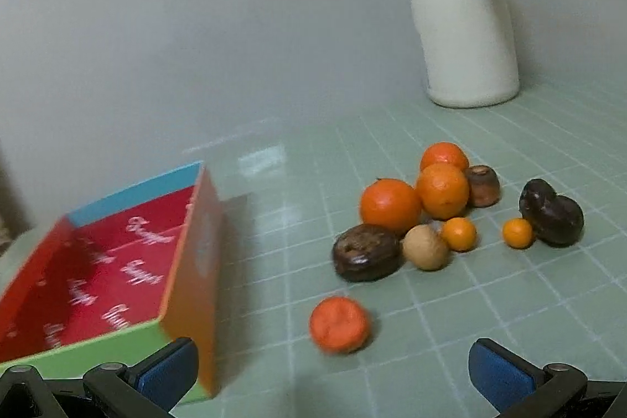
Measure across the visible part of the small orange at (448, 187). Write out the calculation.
Real span ≈ 3.6 cm
Endpoints: (420, 200), (468, 179)
Apparent span = √((468 − 420)² + (200 − 179)²) = 52 px
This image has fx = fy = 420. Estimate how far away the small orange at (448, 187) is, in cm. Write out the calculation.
Depth = focal length × real span / apparent span = 420 × 3.6 / 52 = 29.1 cm
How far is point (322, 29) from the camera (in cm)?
52.8
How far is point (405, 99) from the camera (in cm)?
58.3
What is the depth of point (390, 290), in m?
0.24
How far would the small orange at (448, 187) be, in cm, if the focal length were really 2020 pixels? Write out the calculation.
Depth = focal length × real span / apparent span = 2020 × 3.6 / 52 = 139.8 cm
